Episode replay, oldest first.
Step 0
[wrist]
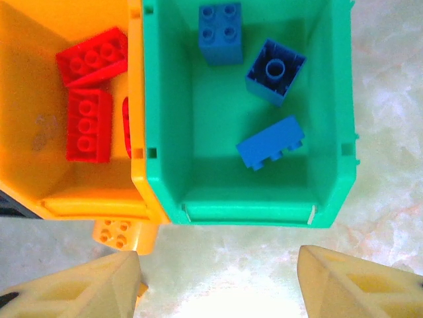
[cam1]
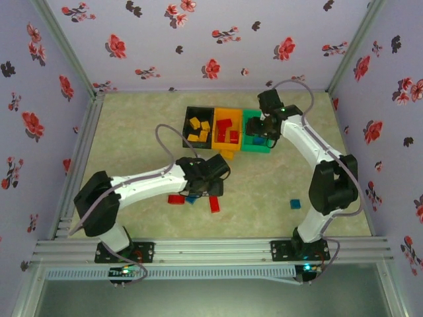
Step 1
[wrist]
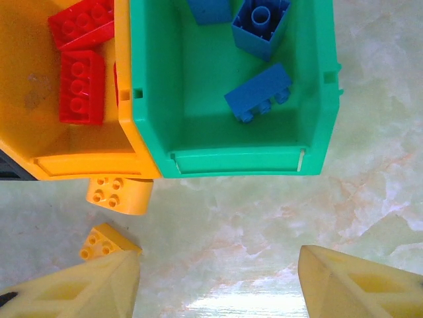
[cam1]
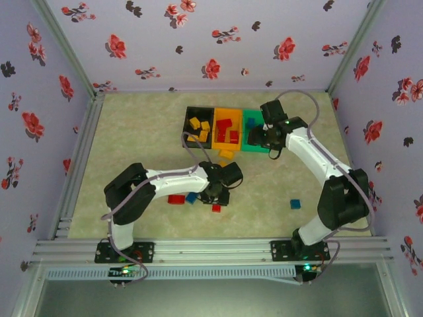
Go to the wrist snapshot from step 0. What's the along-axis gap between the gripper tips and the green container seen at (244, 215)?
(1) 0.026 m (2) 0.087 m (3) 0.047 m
2

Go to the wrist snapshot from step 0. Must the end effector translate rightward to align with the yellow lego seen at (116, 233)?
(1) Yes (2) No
2

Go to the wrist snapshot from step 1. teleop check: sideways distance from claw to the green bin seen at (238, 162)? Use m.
0.016 m to the right.

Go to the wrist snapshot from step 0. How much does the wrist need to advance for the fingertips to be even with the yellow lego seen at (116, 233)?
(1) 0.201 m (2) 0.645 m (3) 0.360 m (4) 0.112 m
4

